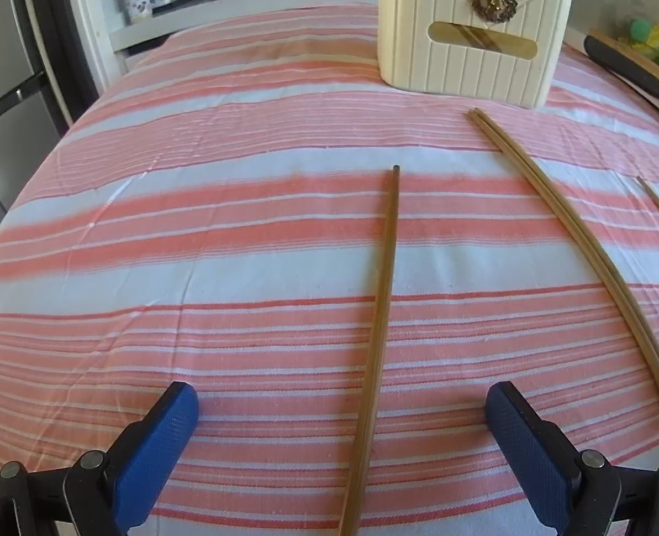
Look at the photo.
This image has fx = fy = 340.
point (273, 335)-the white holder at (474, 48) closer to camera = point (273, 335)
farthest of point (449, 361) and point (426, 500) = point (449, 361)
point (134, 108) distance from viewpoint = 27 cm
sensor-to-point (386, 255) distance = 14 cm
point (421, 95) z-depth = 25 cm
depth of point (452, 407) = 10 cm
